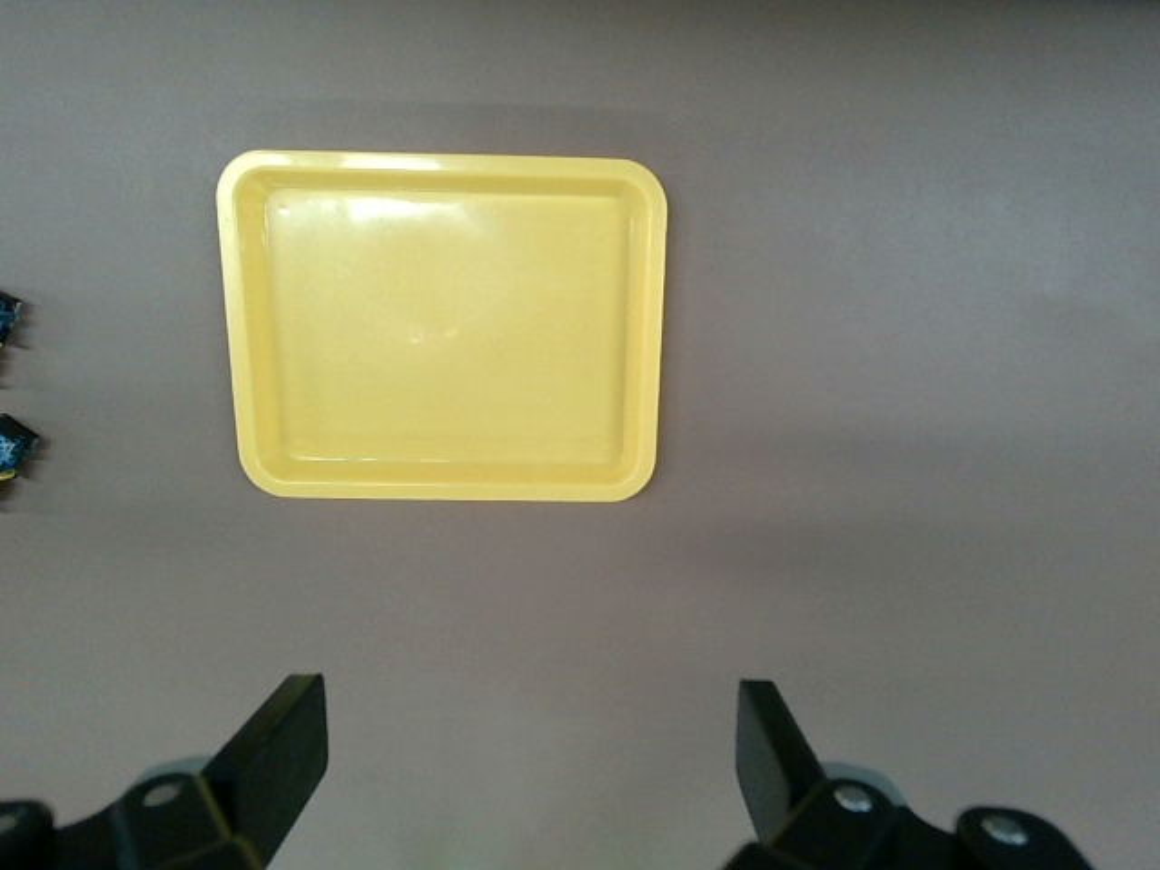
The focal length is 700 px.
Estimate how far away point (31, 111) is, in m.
0.526
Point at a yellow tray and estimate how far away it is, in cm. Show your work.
Location: (446, 327)
Edges: (226, 323), (661, 331)
Size in the image = sqrt((661 - 226)^2 + (331 - 323)^2) = 435 px
True size ≈ 33.7 cm
Distance from the camera = focal length * true size / size in the image = 700 * 33.7 / 435 = 54.2 cm
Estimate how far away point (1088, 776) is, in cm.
67.3
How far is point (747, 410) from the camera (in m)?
0.588
